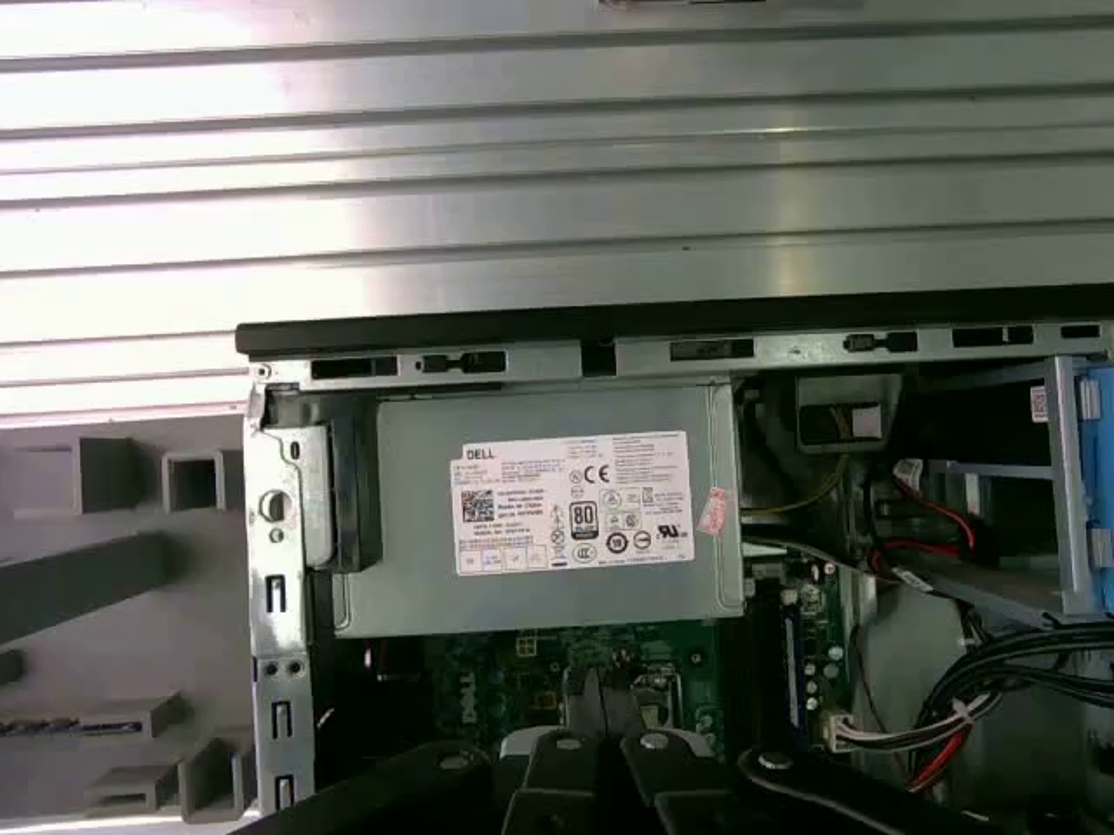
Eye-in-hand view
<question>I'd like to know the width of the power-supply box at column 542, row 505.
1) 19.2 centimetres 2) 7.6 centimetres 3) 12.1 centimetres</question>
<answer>2</answer>
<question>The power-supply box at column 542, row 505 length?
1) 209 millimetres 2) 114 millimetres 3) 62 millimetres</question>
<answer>2</answer>
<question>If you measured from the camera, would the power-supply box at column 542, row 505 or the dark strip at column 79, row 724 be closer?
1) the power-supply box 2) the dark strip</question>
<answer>1</answer>
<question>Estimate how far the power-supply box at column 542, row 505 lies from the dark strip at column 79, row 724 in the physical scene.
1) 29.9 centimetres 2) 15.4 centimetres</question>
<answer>1</answer>
